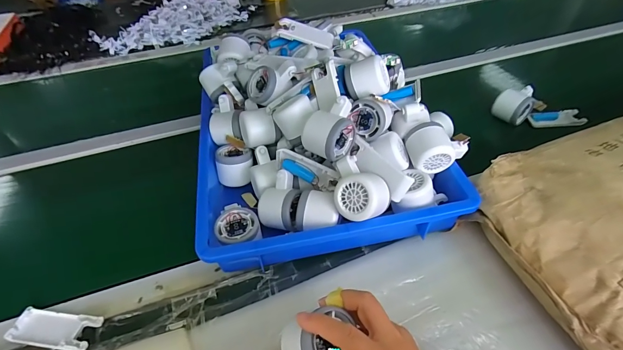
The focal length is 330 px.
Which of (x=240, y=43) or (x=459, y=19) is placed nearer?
(x=240, y=43)

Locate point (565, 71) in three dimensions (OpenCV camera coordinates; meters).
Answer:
(1.067, -0.436, 1.402)

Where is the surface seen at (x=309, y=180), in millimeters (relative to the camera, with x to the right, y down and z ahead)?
(-3, 7, 467)

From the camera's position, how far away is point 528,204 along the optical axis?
0.406 m

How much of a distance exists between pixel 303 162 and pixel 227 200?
0.505 feet

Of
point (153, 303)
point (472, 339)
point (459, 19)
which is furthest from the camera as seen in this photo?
point (459, 19)

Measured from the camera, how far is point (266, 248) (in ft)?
1.338

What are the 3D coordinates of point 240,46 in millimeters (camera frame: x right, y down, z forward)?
(-132, -239, 619)

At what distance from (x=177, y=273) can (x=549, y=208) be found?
47.6 cm

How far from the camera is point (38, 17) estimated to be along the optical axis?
3.195 ft

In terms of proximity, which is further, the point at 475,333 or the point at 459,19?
the point at 459,19

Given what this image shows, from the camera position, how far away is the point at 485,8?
1.486 metres

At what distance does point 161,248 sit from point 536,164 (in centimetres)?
76.4

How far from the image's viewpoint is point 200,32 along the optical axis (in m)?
0.940

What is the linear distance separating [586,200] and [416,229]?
0.193m

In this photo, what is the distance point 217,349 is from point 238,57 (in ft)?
1.548

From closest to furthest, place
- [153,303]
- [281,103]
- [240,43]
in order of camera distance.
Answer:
[153,303], [281,103], [240,43]

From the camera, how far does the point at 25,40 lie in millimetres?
895

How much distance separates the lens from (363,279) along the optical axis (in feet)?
1.452

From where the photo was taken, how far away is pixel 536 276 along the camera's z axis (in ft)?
1.237

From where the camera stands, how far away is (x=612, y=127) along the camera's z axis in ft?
1.585

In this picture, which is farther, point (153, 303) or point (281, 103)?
point (281, 103)

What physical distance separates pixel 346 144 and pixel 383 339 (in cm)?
25.0
